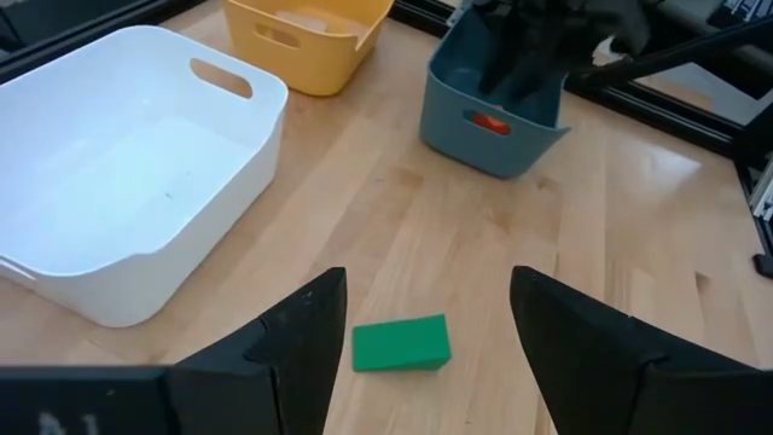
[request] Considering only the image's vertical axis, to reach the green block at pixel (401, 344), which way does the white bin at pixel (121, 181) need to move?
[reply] down
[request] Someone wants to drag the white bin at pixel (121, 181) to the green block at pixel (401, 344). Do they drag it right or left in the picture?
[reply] right
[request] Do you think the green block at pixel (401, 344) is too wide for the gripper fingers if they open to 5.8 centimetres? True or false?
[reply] False.
